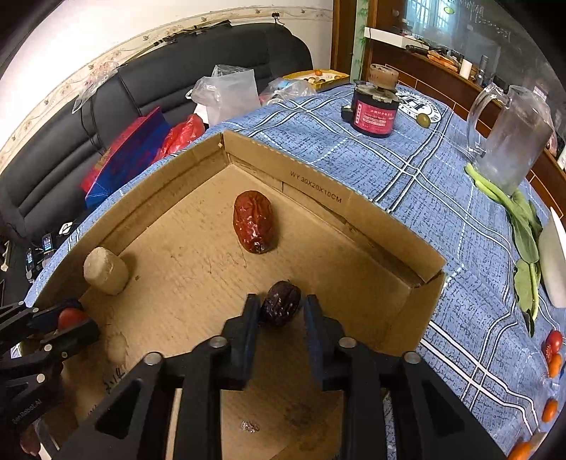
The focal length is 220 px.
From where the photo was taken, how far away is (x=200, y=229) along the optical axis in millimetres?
159

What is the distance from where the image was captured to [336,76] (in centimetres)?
79.2

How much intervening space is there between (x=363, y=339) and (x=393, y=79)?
245mm

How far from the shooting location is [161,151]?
0.490m

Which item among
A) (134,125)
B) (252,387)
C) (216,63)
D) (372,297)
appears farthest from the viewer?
(216,63)

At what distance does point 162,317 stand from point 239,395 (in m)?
0.070

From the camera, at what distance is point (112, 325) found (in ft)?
0.388

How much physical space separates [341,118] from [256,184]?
0.534ft

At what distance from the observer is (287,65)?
0.793 m

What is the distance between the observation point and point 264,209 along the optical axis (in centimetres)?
13.9

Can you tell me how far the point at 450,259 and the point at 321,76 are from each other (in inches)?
42.93

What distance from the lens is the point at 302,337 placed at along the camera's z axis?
11.8cm

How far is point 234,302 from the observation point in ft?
0.424

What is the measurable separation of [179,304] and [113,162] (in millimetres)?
526

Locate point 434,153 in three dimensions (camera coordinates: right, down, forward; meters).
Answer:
(0.199, -0.116, 0.209)

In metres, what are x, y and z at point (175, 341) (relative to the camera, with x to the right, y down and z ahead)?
(-0.066, 0.061, 0.116)

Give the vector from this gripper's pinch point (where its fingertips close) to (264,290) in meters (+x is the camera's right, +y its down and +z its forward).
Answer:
(-0.011, -0.007, 0.003)

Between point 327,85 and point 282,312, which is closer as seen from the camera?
point 282,312

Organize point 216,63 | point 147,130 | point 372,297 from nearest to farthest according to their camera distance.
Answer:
1. point 372,297
2. point 147,130
3. point 216,63

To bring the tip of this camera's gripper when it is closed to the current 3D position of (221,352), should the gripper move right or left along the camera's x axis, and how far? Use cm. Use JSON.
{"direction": "left", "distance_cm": 2.2}

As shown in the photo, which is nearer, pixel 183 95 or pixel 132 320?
pixel 132 320

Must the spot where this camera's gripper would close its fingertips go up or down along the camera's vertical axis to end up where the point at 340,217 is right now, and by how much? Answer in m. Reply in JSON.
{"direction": "up", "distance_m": 0.054}

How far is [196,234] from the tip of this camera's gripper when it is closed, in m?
0.082

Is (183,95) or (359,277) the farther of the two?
(183,95)

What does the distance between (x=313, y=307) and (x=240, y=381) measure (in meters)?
0.053

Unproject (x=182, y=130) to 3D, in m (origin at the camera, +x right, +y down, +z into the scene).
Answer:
(-0.265, -0.309, 0.492)

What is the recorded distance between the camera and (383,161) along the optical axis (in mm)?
196
